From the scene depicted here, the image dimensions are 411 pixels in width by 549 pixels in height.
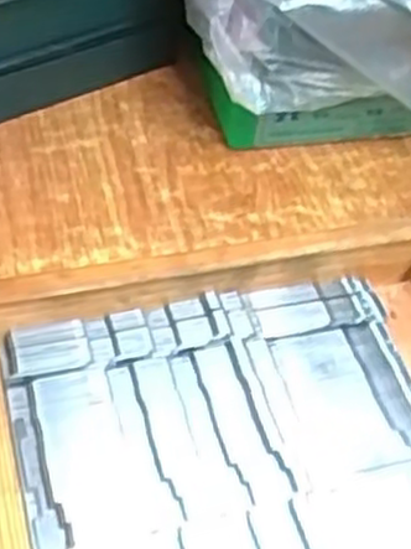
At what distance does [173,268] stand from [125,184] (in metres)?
0.09

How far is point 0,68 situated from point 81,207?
7.8 cm

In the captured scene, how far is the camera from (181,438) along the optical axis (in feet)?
1.06

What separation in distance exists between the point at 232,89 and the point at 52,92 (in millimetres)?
98

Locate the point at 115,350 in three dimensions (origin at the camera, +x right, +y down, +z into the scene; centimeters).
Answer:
(-3.3, 2.7, 33.9)

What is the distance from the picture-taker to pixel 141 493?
1.002ft

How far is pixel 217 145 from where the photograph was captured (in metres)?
0.45

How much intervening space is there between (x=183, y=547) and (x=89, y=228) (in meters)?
0.15

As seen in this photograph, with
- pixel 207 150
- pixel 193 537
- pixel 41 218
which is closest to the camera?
pixel 193 537

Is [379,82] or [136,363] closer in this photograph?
[136,363]

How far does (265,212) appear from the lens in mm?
414

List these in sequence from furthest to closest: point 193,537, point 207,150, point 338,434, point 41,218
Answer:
point 207,150
point 41,218
point 338,434
point 193,537

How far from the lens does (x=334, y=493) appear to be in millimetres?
314

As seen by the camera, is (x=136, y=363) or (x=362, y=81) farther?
(x=362, y=81)

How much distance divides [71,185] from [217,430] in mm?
146

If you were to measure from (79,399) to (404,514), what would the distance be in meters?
0.12

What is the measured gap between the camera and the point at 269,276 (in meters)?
0.36

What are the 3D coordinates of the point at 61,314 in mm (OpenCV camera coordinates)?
(-53, 14, 339)

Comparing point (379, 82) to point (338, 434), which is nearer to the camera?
point (338, 434)

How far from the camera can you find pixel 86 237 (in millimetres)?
395

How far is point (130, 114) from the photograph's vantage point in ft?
1.49

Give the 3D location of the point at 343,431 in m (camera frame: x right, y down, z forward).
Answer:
(0.049, 0.055, 0.330)

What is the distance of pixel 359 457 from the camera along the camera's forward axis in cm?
32.5
